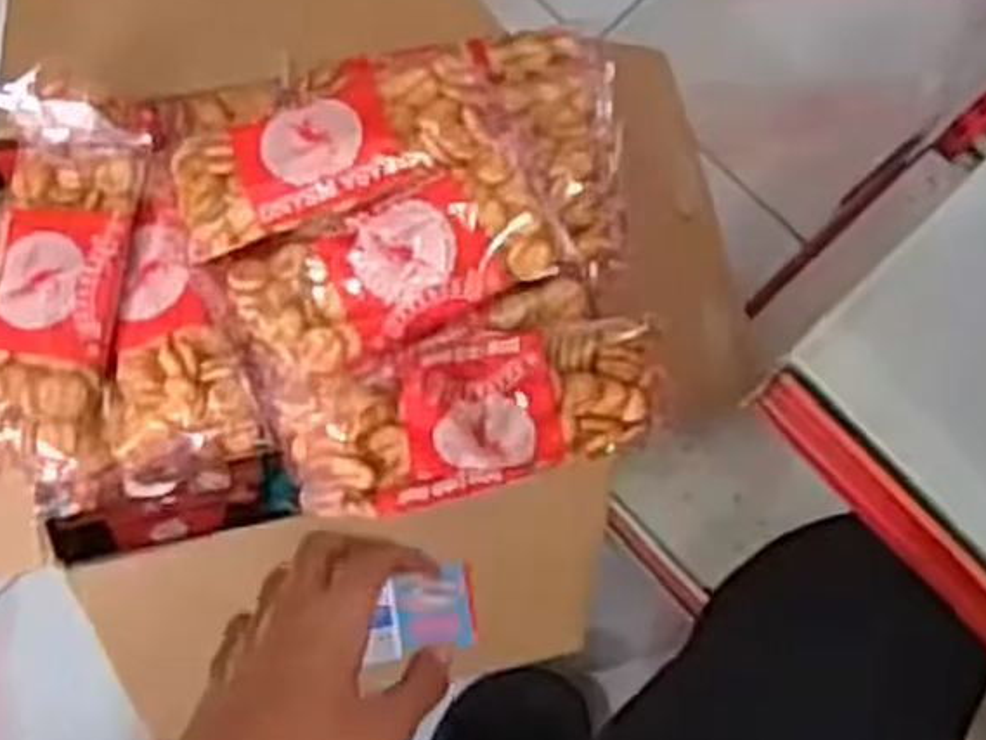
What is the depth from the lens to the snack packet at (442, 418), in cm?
72.8
